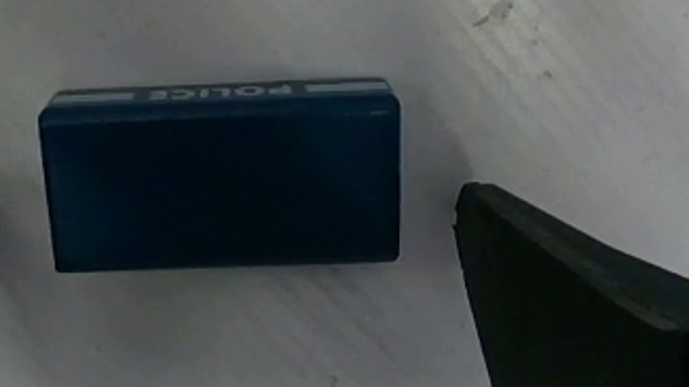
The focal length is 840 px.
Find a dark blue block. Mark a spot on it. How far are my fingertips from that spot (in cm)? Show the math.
Where the fingertips would meet: pixel (216, 183), depth ≈ 14.9 cm
Dark blue block: pixel (222, 176), depth ≈ 13.7 cm
Forward = object depth - fingertip depth = 13.7 - 14.9 = -1.2 cm
Right of the fingertips ≈ 0.1 cm
Down from the fingertips ≈ -0.3 cm
Total distance = sqrt(forward^2 + right^2 + down^2) = sqrt((-1.2)^2 + 0.1^2 + (-0.3)^2) = 1.2 cm
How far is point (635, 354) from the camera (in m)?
0.086
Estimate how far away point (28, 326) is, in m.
0.160
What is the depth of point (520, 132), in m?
0.148
